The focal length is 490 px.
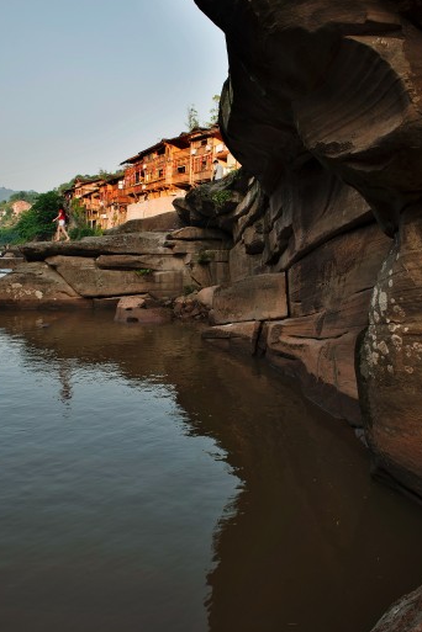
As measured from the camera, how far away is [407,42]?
3.76 meters

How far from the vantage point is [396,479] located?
13.9 feet

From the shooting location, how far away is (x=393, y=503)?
413 cm

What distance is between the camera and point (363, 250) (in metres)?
6.50

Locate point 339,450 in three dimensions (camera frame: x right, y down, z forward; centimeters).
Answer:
(140, 146, 537)

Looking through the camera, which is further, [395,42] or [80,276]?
[80,276]

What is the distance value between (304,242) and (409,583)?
20.5ft

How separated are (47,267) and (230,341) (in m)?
11.6

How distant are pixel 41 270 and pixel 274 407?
51.0 ft

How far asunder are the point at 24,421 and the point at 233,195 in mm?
11683

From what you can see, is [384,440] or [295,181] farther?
[295,181]

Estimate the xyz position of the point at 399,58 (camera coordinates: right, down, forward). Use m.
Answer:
(1.43, -1.97, 3.69)

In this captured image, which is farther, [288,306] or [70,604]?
[288,306]

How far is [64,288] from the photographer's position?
19.8 meters

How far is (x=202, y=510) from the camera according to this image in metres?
4.15

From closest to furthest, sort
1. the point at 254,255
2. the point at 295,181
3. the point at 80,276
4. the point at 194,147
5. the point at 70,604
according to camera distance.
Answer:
the point at 70,604
the point at 295,181
the point at 254,255
the point at 80,276
the point at 194,147

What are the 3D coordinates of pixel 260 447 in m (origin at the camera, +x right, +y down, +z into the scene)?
(0.56, 1.49, 5.59)

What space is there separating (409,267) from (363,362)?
968mm

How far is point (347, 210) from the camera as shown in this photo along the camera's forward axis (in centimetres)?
679

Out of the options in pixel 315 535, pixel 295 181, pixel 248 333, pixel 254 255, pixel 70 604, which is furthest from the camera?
pixel 254 255

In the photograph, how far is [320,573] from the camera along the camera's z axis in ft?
10.7

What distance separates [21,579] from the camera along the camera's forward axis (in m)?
3.20

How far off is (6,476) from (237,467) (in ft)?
7.34
